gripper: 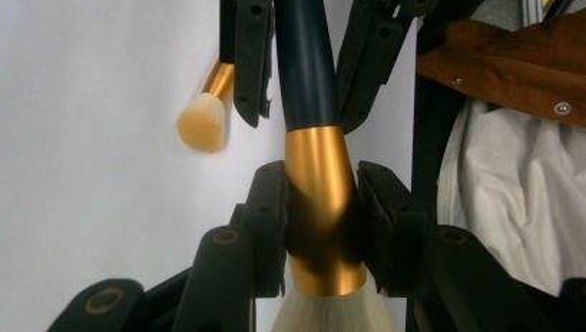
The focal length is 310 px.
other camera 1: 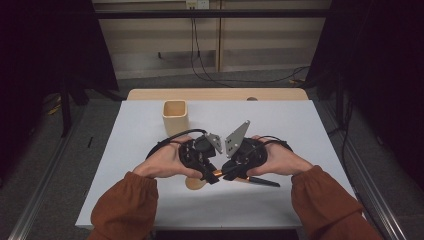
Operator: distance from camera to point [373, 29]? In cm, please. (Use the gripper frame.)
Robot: Roughly 8cm from the viewpoint.
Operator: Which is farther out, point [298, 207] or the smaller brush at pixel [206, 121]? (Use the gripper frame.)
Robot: The more distant is the smaller brush at pixel [206, 121].
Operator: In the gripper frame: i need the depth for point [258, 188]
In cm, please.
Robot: About 8cm from the camera.
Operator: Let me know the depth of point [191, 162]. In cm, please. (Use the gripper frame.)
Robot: Maybe 21cm.
